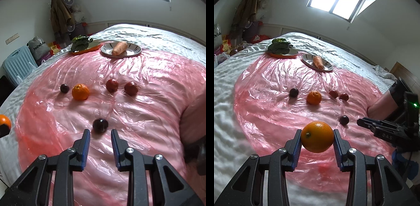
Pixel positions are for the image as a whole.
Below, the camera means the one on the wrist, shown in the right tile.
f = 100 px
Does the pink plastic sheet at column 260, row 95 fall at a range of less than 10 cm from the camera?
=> Nope
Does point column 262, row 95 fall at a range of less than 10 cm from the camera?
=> Nope
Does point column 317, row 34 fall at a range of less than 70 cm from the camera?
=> Nope
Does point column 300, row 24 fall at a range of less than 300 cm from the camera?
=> Yep
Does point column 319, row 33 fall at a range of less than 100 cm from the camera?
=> Nope
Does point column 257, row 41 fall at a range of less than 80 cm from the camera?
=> Nope
